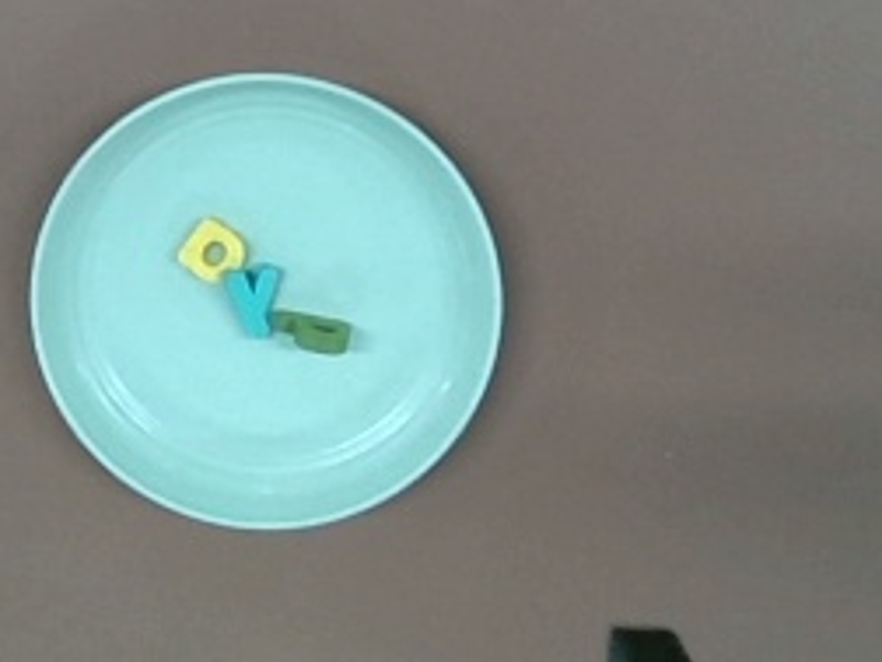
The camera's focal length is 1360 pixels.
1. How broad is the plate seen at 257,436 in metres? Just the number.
0.199
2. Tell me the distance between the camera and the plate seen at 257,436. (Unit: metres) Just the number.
0.603
